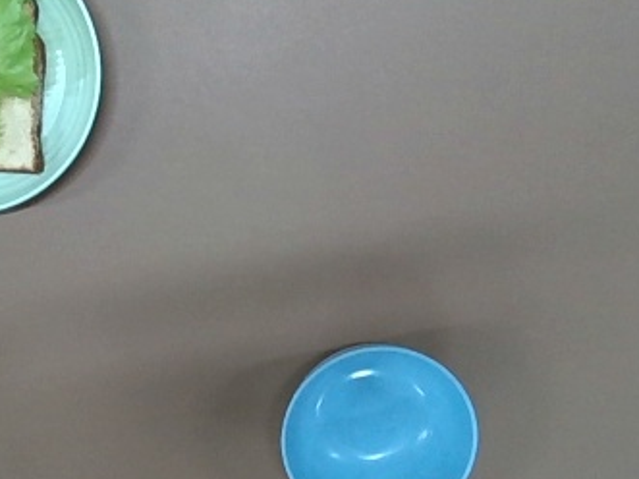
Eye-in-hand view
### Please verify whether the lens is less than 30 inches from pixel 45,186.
yes

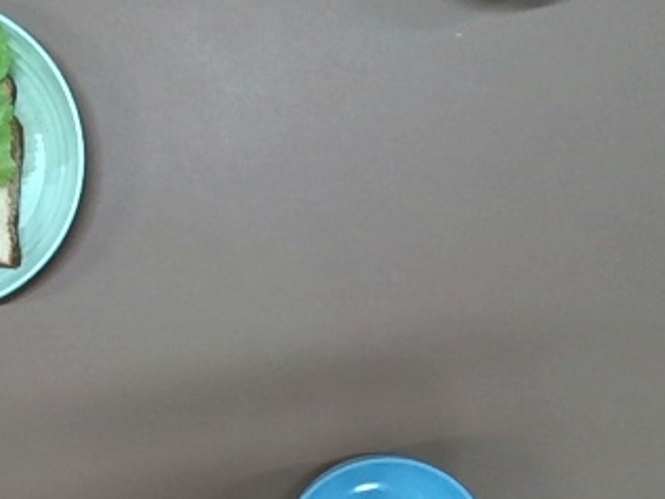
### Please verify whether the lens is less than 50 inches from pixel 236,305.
yes

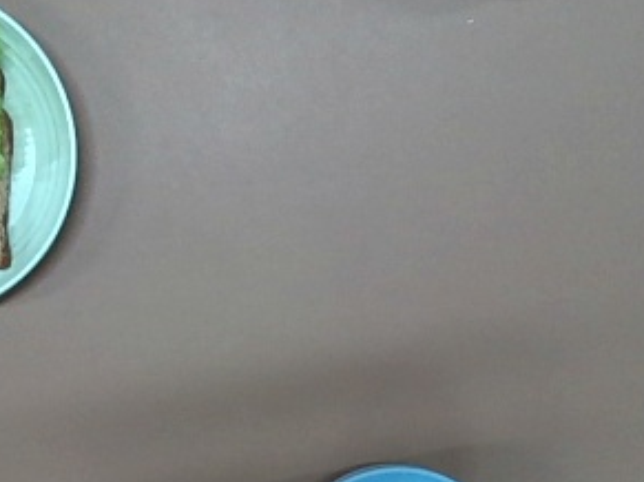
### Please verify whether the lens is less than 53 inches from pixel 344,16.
yes

